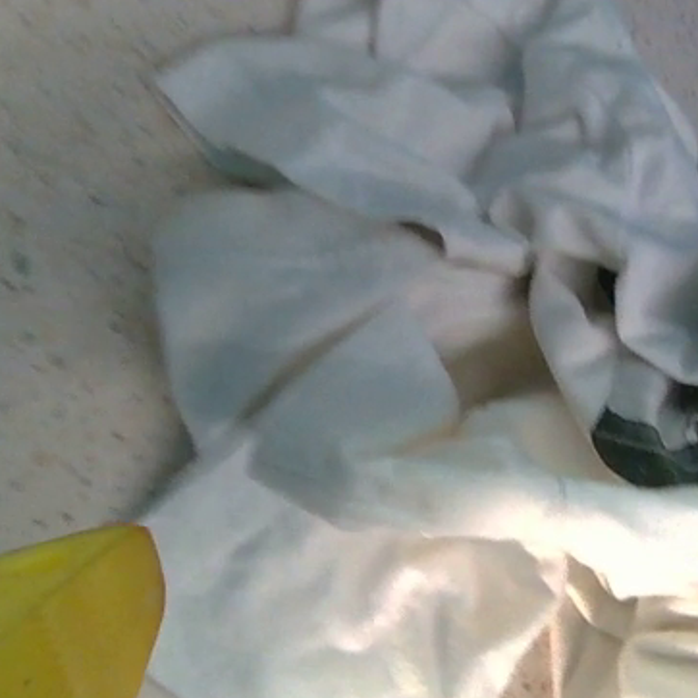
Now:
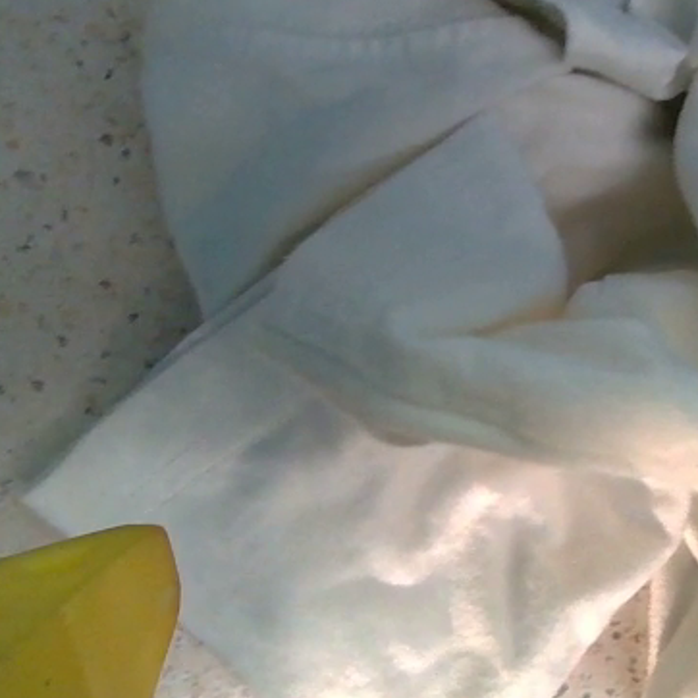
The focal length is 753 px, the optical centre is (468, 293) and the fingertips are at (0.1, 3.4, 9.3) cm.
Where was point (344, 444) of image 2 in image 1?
[306, 543]
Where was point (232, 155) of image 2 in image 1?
[215, 338]
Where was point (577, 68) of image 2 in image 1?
[455, 263]
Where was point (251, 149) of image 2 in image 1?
[229, 333]
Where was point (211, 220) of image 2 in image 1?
[205, 386]
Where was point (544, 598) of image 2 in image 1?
[463, 652]
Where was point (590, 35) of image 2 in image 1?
[461, 245]
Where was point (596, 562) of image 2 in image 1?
[500, 619]
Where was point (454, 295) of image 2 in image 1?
[382, 425]
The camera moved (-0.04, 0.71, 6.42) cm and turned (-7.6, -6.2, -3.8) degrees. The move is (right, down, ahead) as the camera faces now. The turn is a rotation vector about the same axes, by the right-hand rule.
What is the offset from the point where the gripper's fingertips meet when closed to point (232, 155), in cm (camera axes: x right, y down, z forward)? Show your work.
Same point in image 1: (215, 338)
Lens distortion: small
Corrected for the turn = (215, 338) rotated by (7.6, 6.2, 3.8) degrees = (303, 224)
Parallax in x = 303 - 232 = 71 px
Pixels from centre = 303 - 468 = -165 px
Depth = (focal length · move right - pixels from centre · move ahead) / parallax = (753 · (-0.04) - (-165) · 6.42) / 71 = (-30.12 - (-1059.3)) / 71 = 1029.18 / 71 = 14.5 cm
Right of the camera = (x - centre x) · depth / focal length = (232 - 468) · 14.5 / 753 = -4.5 cm
Down from the camera = (y - centre y) · depth / focal length = (155 - 293) · 14.5 / 753 = -2.7 cm
From the fingertips = (right, down, depth) - fingertips = (-4.5, -2.7, 14.5) - (0.1, 3.4, 9.3) = (-4.6, -6.1, 5.2) cm
Would closing now pinch that exact spot? no
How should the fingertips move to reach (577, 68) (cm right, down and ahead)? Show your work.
Same point in image 1: (455, 263)
Lens distortion: small
Corrected for the turn = (455, 263) rotated by (7.6, 6.2, 3.8) degrees = (543, 163)
Parallax in y = 163 - 68 = 95 px
Pixels from centre = 163 - 293 = -130 px
Depth = (focal length · move down - pixels from centre · move ahead) / parallax = (753 · 0.71 - (-130) · 6.42) / 95 = (534.63 - (-834.6)) / 95 = 1369.23 / 95 = 14.4 cm
Right of the camera = (x - centre x) · depth / focal length = (577 - 468) · 14.4 / 753 = 2.1 cm
Down from the camera = (y - centre y) · depth / focal length = (68 - 293) · 14.4 / 753 = -4.3 cm
From the fingertips = (right, down, depth) - fingertips = (2.1, -4.3, 14.4) - (0.1, 3.4, 9.3) = (2.0, -7.7, 5.1) cm
Would closing now pinch that exact spot? no
